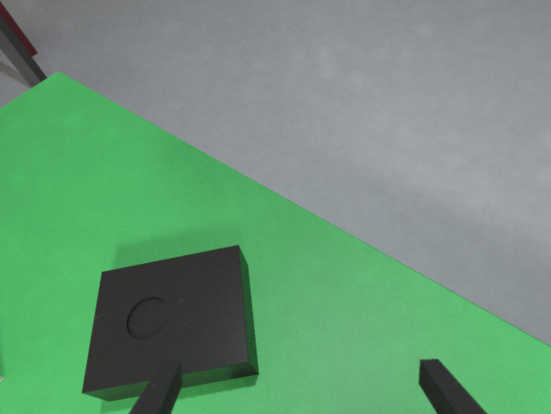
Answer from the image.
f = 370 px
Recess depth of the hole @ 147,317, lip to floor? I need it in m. 0.004 m
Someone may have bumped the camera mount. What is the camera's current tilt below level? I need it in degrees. 53 deg
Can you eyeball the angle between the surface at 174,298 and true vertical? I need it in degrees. 90 deg
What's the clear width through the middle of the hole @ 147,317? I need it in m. 0.035 m
